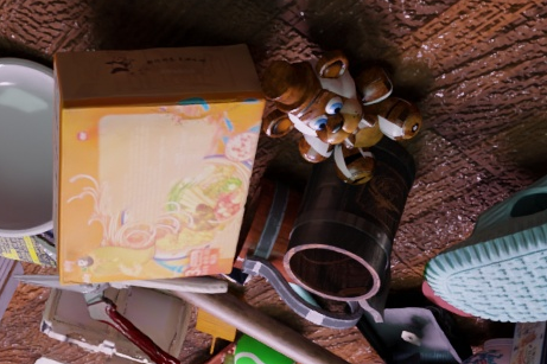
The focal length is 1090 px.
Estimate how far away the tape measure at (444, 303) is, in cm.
95.1
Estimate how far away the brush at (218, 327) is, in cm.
114.7
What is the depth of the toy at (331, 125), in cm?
76.4
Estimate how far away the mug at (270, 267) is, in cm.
90.0
